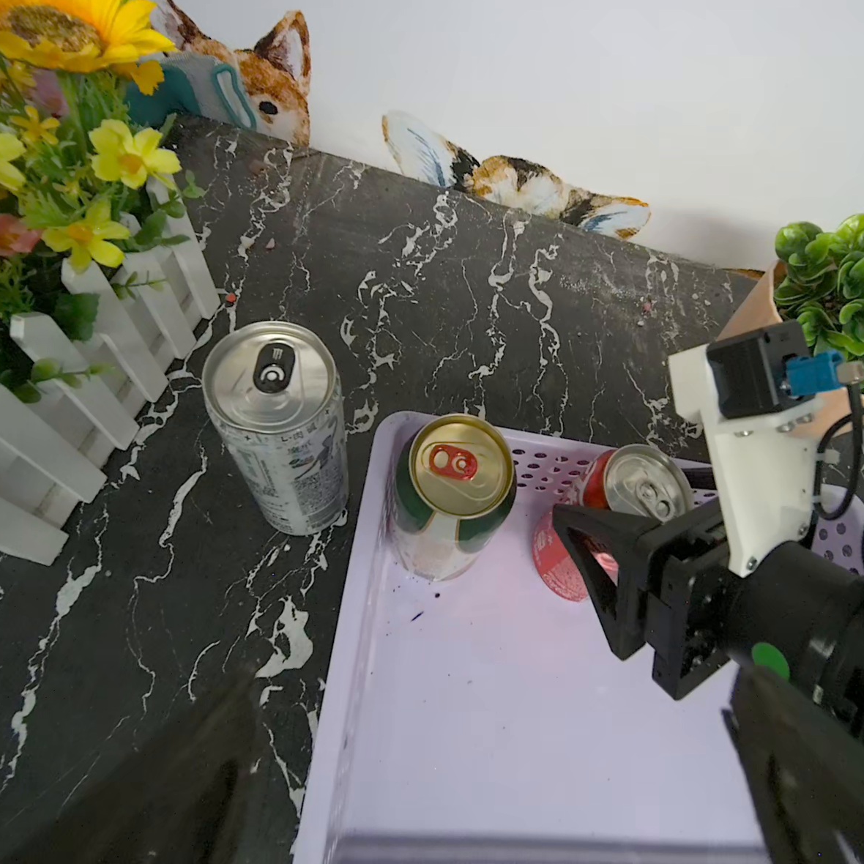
To protect a centred gripper from the white planter, on which side should a bumper pad go, left or right?
Answer:
left
Suppose a caption reads 'the white planter appears on the right side of the silver can near [272, 389]'. Is the caption in error?
Answer:
yes
As a shutter curtain closes across the frame starting from the right, which is hidden last, the silver can near [272, 389] or the gold-topped can near [452, 493]?
Answer:
the silver can
